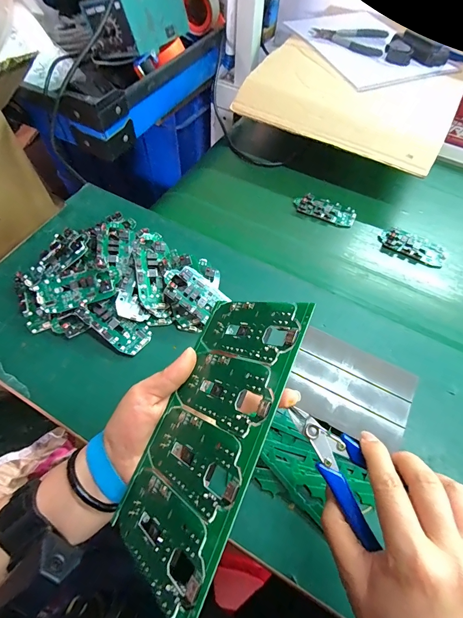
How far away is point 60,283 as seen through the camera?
0.379 meters

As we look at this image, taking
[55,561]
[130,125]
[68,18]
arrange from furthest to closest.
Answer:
1. [68,18]
2. [130,125]
3. [55,561]

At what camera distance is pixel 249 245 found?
475 mm

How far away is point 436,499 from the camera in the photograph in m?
0.191

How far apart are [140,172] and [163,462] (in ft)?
2.747

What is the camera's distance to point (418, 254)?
0.465 meters

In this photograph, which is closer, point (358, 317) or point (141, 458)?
point (141, 458)

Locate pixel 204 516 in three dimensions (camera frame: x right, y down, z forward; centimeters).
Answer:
(-1.5, 11.9, 18.1)

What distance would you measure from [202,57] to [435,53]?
1.396 ft

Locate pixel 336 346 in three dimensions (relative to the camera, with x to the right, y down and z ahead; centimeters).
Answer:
(12.5, 4.5, 37.6)

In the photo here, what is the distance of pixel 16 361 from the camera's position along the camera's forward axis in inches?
14.41

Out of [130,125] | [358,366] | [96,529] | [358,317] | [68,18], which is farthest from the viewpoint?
[68,18]

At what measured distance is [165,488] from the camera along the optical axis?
8.41 inches

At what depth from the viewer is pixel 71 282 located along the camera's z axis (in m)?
0.381

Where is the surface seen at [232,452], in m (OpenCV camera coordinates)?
(0.001, 0.087, 0.192)

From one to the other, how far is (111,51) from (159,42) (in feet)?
0.299

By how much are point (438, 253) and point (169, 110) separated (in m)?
0.561

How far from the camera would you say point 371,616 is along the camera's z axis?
18.3cm

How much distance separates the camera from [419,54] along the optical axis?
554mm

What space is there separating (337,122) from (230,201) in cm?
20.8

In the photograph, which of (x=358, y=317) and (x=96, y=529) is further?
(x=358, y=317)

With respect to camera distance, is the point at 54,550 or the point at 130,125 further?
the point at 130,125

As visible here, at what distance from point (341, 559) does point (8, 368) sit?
374 mm
